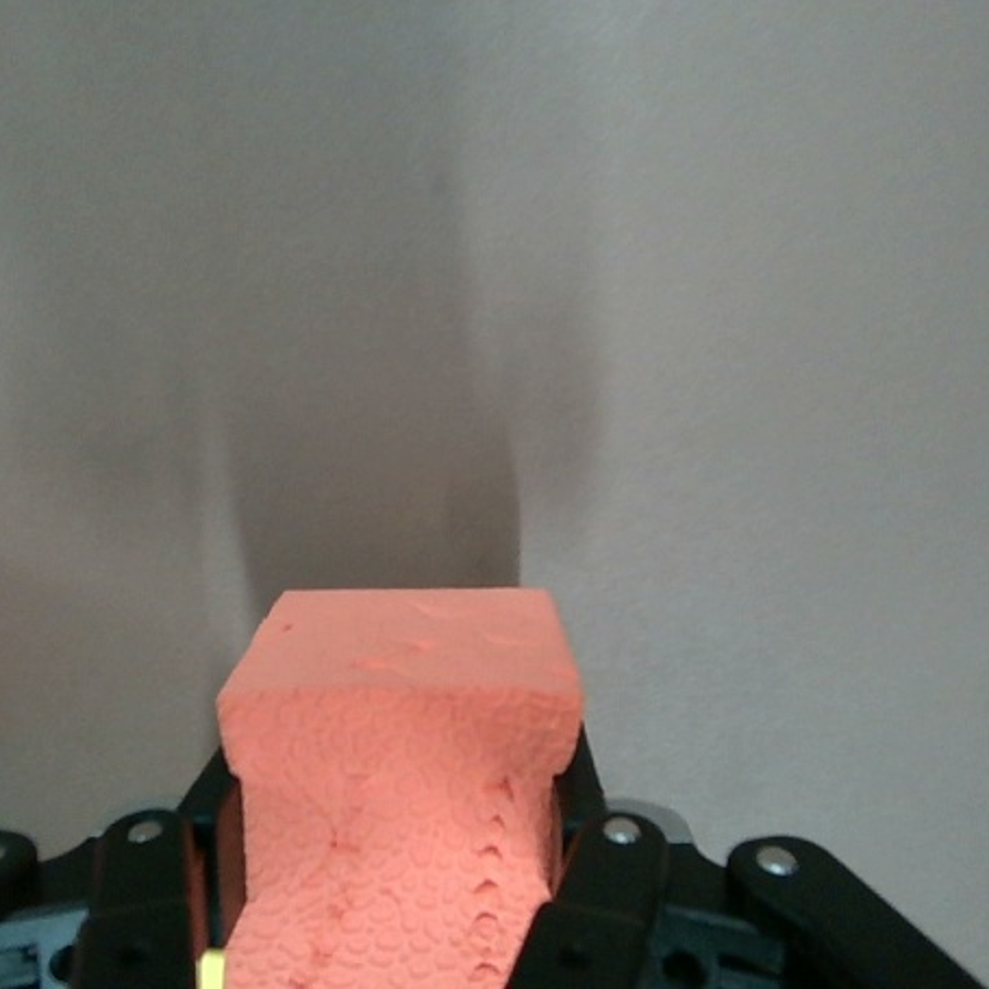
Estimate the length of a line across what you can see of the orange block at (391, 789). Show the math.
Real size ≈ 5.0 cm
Edge pixels: (242, 789), (553, 789)
Size in the image = 553 − 242 = 311 px
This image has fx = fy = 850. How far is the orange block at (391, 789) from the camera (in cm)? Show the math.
Distance from the camera = focal length × real size / size in the image = 850 × 5.0 / 311 = 13.7 cm
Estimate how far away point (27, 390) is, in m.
0.208
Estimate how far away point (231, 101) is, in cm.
19.6
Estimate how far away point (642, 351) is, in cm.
20.3
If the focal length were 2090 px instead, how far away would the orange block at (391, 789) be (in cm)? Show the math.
Distance from the camera = focal length × real size / size in the image = 2090 × 5.0 / 311 = 33.6 cm
